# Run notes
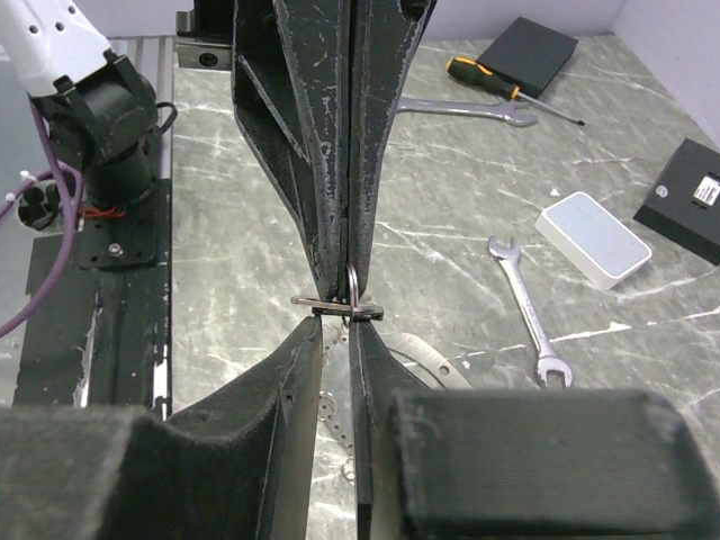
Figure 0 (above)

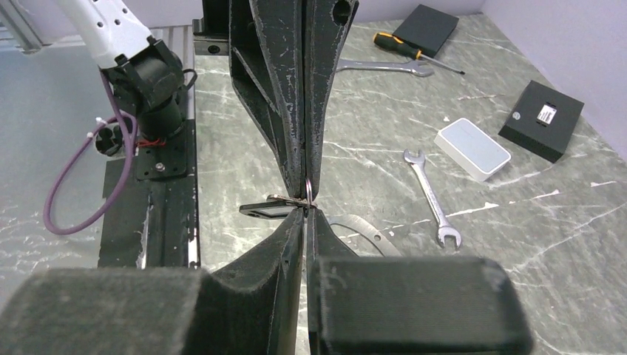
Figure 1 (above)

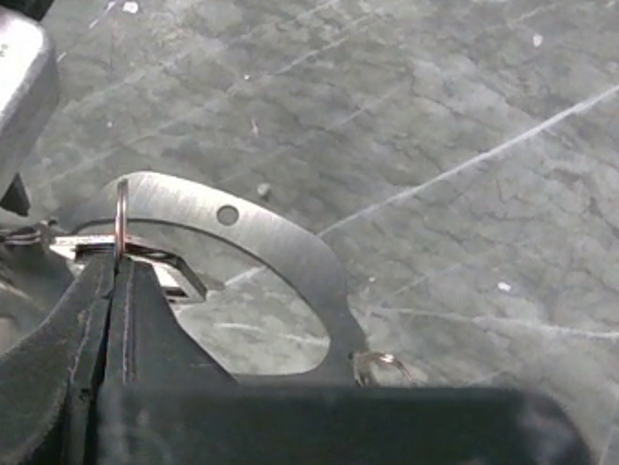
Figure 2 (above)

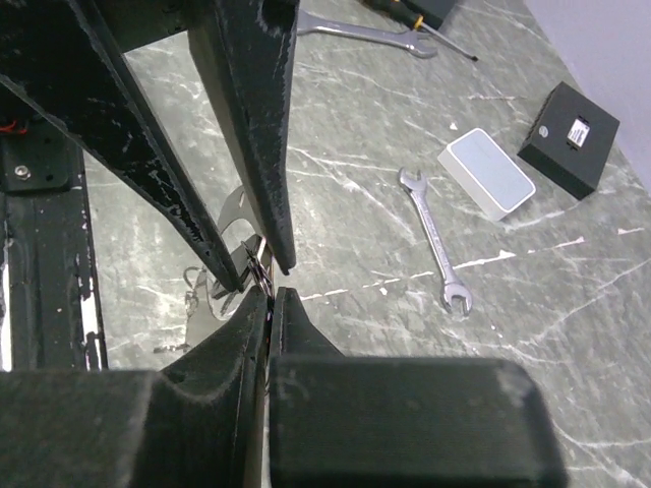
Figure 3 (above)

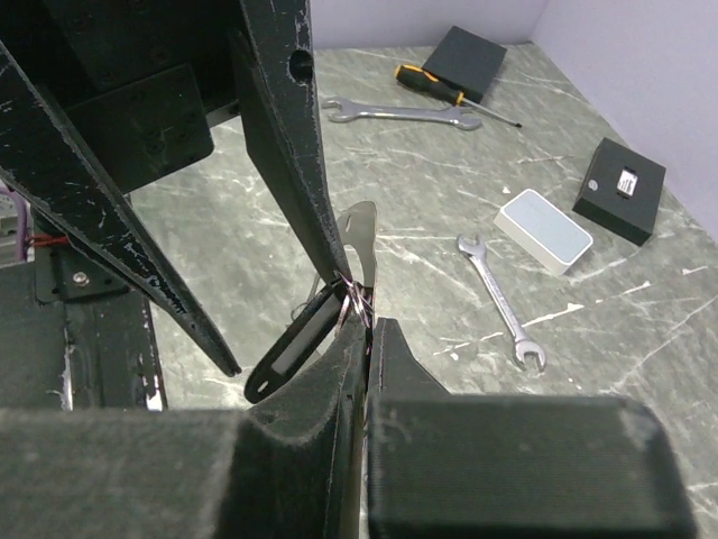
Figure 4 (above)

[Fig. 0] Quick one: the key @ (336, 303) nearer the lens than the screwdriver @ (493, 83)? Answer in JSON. {"estimate": true}
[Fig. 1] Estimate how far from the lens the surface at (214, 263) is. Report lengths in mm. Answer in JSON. {"estimate_mm": 405}
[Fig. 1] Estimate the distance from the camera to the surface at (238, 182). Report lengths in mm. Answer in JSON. {"estimate_mm": 475}
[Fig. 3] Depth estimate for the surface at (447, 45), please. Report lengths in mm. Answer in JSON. {"estimate_mm": 640}
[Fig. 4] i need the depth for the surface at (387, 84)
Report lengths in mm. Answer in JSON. {"estimate_mm": 707}
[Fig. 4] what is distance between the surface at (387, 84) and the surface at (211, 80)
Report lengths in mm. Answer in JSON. {"estimate_mm": 592}
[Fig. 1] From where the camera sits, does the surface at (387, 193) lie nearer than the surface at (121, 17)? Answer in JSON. {"estimate": false}
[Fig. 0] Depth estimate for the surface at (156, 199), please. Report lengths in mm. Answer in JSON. {"estimate_mm": 507}
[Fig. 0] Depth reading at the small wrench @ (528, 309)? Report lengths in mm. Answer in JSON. {"estimate_mm": 476}
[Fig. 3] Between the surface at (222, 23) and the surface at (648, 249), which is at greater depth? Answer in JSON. {"estimate": "surface at (648, 249)"}
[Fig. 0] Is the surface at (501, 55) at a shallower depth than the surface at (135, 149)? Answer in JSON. {"estimate": false}
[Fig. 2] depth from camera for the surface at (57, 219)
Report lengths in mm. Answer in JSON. {"estimate_mm": 328}
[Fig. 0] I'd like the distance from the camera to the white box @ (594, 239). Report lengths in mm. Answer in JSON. {"estimate_mm": 512}
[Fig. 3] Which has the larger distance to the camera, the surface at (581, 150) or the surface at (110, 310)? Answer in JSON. {"estimate": "surface at (581, 150)"}
